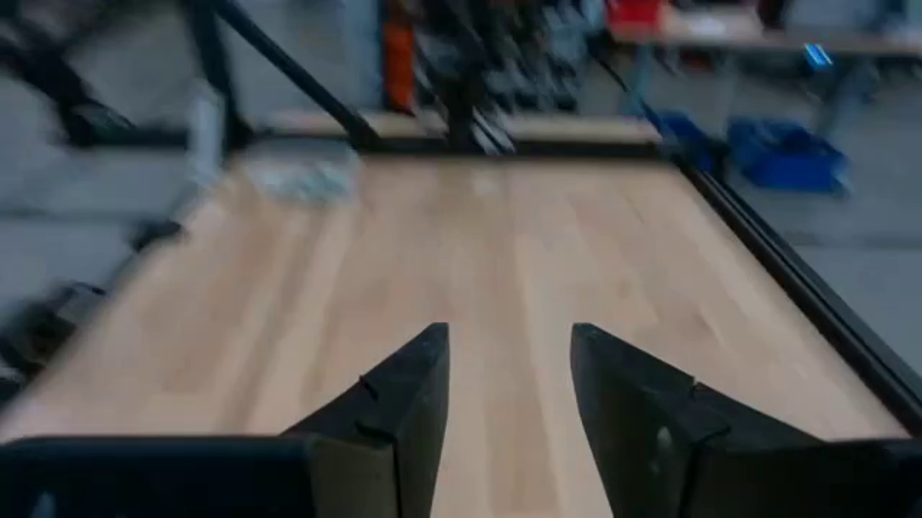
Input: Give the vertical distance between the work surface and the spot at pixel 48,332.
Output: It's 1.8 cm up.
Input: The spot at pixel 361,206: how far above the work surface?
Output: It's 0.0 cm up.
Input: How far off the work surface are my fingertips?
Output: The drop is 24.5 cm.
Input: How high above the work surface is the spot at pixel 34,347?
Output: It's 1.7 cm up.
